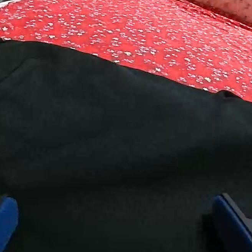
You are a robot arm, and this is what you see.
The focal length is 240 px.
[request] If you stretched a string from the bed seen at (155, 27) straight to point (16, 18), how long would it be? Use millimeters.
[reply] 304 millimeters.
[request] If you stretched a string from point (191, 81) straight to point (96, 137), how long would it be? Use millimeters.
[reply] 223 millimeters.
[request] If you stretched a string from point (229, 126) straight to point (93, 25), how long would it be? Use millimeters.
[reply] 348 millimeters.
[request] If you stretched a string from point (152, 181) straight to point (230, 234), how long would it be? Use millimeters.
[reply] 52 millimeters.
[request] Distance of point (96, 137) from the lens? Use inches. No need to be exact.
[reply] 6 inches.
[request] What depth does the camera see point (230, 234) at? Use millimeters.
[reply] 91 millimeters.
